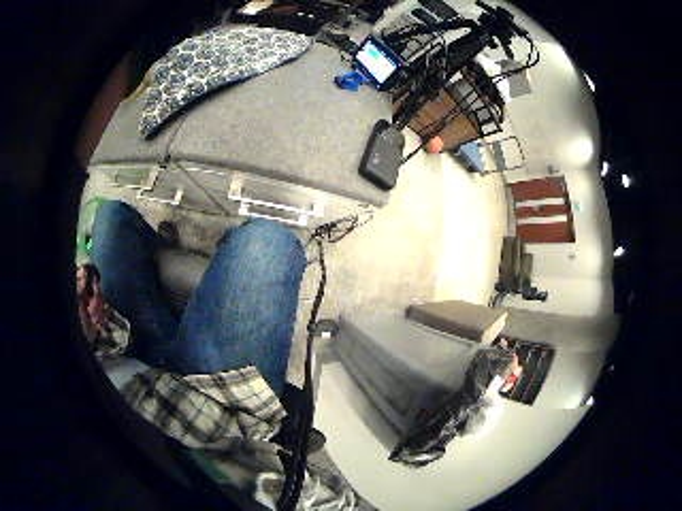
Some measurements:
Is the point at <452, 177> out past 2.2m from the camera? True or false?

false

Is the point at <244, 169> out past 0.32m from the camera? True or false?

false

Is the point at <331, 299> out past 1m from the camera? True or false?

false

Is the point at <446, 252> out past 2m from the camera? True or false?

false

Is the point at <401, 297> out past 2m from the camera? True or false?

false

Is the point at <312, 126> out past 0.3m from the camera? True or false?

false

